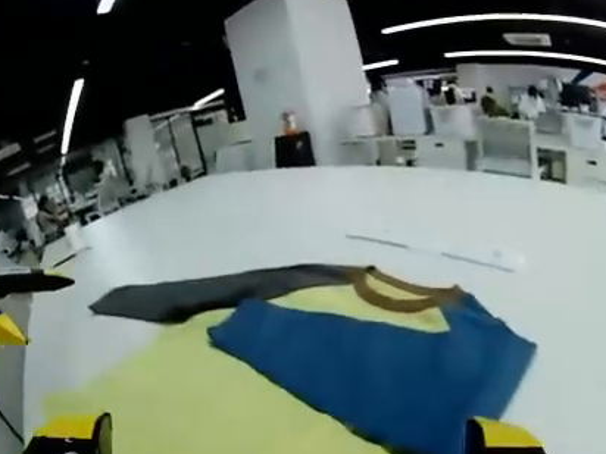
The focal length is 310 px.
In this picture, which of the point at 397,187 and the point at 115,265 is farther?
the point at 397,187

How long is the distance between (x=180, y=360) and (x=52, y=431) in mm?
248

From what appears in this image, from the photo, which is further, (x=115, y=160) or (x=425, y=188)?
(x=115, y=160)

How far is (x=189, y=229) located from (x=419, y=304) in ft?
2.152

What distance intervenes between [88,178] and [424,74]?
7048 mm

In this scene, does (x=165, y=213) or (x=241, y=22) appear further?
(x=241, y=22)

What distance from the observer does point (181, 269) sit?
540 millimetres

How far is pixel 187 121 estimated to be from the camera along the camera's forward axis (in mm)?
5824

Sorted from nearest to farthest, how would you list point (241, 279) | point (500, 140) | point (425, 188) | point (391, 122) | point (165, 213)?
1. point (241, 279)
2. point (425, 188)
3. point (165, 213)
4. point (500, 140)
5. point (391, 122)

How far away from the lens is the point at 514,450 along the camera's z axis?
0.061 meters

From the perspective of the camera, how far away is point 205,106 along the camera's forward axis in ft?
18.724

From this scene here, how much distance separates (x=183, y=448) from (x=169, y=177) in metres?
6.139

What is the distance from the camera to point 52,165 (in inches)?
165.64

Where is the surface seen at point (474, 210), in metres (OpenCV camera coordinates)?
(0.348, -0.045, 0.571)

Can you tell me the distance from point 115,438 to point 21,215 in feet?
17.945

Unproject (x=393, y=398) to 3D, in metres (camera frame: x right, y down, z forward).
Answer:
(0.071, 0.127, 0.204)

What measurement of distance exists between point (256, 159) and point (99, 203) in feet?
8.201

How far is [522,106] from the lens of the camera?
4286 mm

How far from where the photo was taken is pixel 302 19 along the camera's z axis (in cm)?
259.5

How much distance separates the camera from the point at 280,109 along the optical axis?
9.915ft

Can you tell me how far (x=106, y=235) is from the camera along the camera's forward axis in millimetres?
1045

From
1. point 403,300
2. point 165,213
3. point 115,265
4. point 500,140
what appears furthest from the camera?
point 500,140

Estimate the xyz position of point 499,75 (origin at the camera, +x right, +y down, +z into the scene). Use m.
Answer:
(4.210, -3.449, 5.204)
